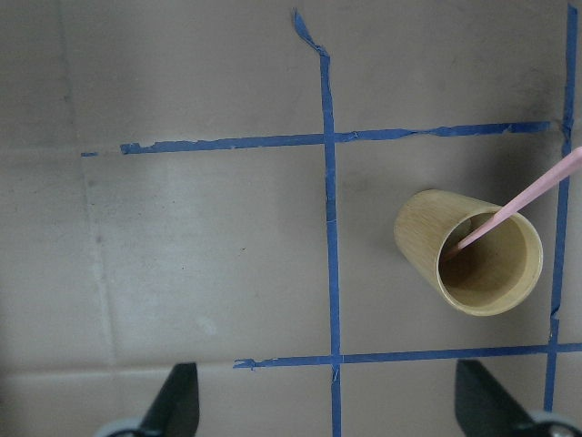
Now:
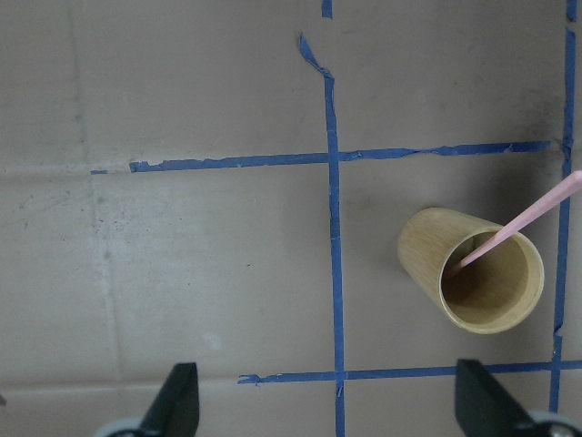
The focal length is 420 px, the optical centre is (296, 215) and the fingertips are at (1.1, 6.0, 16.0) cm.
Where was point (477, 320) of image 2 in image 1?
[475, 302]
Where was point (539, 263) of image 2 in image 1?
[538, 244]
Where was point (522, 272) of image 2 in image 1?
[520, 254]
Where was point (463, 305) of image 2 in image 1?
[460, 287]
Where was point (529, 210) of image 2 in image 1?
[528, 190]
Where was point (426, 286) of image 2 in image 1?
[423, 268]
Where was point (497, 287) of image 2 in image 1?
[495, 269]
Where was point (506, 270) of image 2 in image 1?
[504, 252]
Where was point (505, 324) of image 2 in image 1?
[503, 306]
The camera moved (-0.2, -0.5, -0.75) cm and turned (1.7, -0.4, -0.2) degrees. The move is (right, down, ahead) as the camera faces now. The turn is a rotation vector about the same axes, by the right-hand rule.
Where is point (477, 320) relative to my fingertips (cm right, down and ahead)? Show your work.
Match in image 1: (475, 302)
Lens distortion: small
With the camera's turn undone = (475, 302) rotated by (-1.7, 0.4, 0.2) degrees = (479, 316)
Shift in y = 316 − 320 = -4 px, too small to triangulate
Depth ≈ 33.4 cm
Right of the camera = (x − centre x) × depth / focal length = (477 − 296) × 33.4 / 420 = 14.4 cm
Down from the camera = (y − centre y) × depth / focal length = (320 − 215) × 33.4 / 420 = 8.3 cm
Offset = (right, down, depth) − fingertips = (14.4, 8.3, 33.4) − (1.1, 6.0, 16.0) = (13.3, 2.3, 17.4) cm
Would the fingertips close on that exact spot? no
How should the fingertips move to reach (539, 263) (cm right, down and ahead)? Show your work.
Match in image 1: (538, 244)
Lens distortion: small
With the camera's turn undone = (538, 244) rotated by (-1.7, 0.4, 0.2) degrees = (542, 258)
Shift in y = 258 − 263 = -5 px, too small to triangulate
Depth ≈ 31.4 cm
Right of the camera = (x − centre x) × depth / focal length = (539 − 296) × 31.4 / 420 = 18.2 cm
Down from the camera = (y − centre y) × depth / focal length = (263 − 215) × 31.4 / 420 = 3.6 cm
Offset = (right, down, depth) − fingertips = (18.2, 3.6, 31.4) − (1.1, 6.0, 16.0) = (17.1, -2.4, 15.4) cm
Would the fingertips close on that exact spot? no
